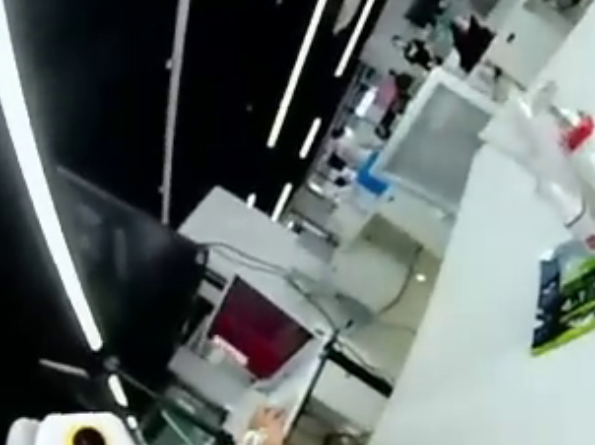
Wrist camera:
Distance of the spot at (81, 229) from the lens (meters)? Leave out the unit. 0.880
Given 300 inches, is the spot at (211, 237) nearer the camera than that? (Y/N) Y
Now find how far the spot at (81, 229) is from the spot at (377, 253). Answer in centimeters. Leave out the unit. 335.2
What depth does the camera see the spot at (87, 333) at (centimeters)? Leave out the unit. 377.5
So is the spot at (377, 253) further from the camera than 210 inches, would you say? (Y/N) N
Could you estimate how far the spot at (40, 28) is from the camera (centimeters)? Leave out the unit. 184.1
